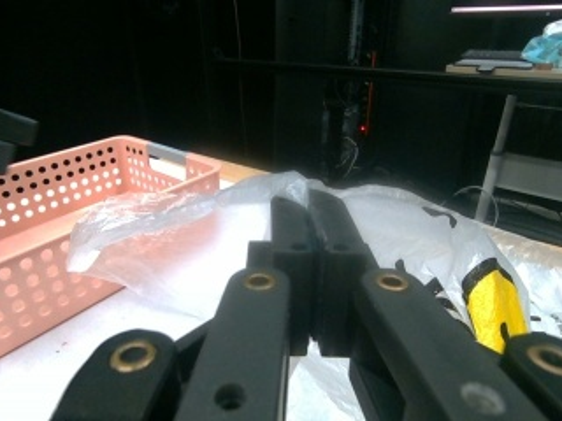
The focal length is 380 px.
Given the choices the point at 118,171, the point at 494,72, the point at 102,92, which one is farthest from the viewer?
the point at 102,92

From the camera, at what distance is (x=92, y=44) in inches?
45.29

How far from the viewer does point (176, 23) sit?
1289 mm

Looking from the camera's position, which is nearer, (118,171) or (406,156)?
(118,171)

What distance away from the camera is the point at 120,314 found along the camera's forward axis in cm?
33.0

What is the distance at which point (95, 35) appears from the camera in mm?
1155

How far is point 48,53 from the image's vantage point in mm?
1044

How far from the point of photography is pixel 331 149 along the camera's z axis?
195.0cm

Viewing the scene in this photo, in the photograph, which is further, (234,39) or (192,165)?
(234,39)

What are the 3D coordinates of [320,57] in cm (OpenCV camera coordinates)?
(15.9, -62.2, 154.5)

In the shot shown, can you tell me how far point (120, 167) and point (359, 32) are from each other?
169.4 cm

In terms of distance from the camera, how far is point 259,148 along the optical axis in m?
1.50

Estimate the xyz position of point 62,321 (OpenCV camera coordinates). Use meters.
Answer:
(-0.188, 0.096, 0.322)

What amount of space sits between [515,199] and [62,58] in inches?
70.72

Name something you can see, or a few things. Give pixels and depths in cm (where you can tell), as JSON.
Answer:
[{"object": "basket", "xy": [34, 228], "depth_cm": 46.0}, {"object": "yellow-and-black packet", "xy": [494, 304]}]

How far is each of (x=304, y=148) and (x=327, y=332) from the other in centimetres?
159.5

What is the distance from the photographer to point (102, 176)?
519 mm

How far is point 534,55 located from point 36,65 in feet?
4.51
